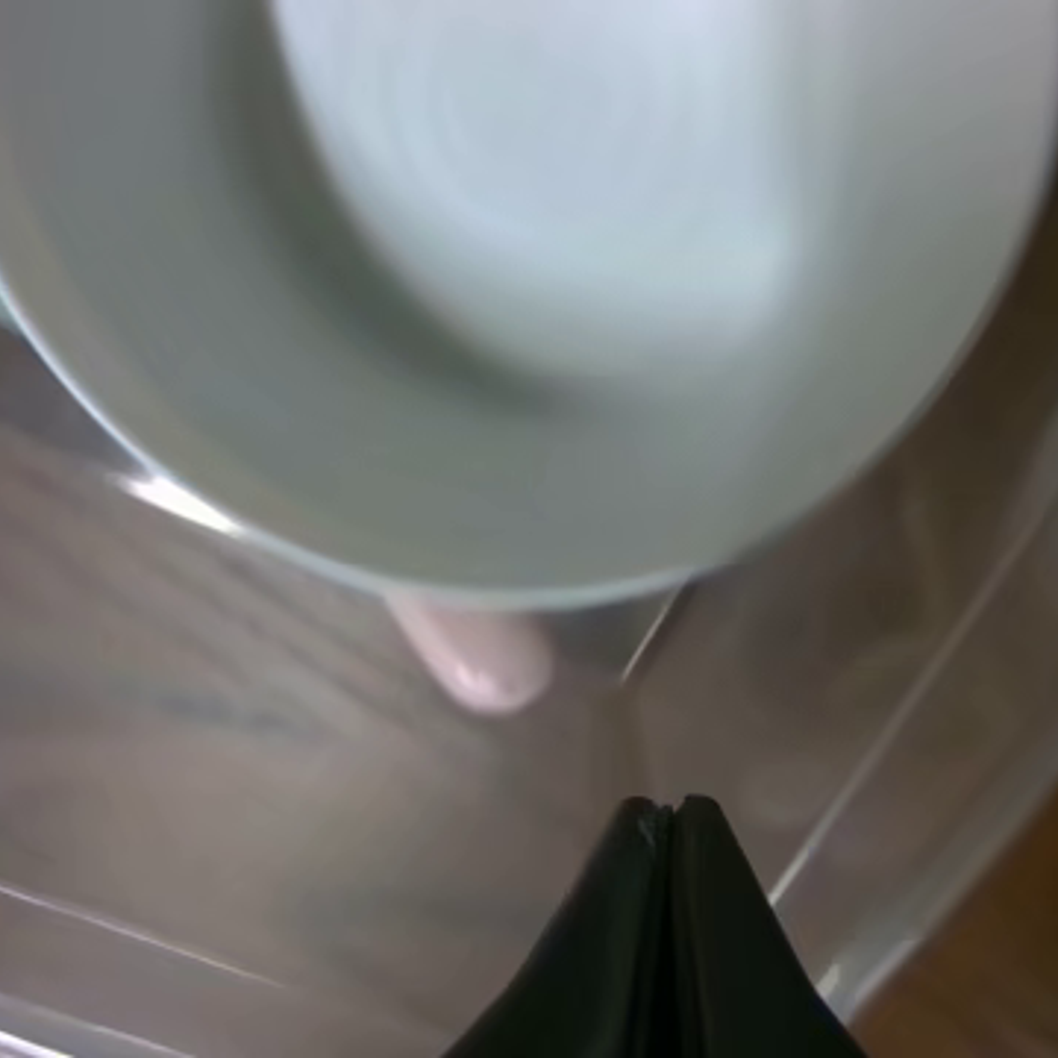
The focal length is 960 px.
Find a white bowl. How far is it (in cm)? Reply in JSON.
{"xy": [512, 307], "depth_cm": 14.7}
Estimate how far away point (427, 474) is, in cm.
13.3
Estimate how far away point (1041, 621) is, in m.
0.196
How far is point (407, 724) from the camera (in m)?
0.202
